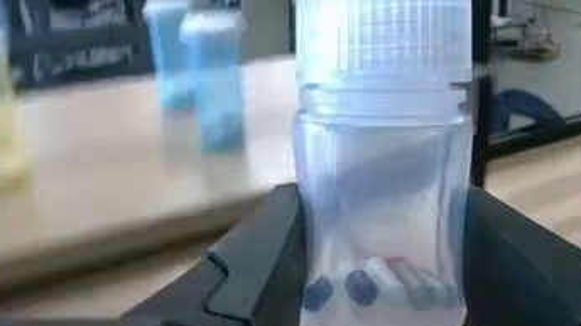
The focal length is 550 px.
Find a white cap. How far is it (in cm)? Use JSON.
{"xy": [382, 36], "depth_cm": 9.1}
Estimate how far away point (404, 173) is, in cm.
9.3
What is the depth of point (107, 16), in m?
3.067
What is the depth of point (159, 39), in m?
0.316
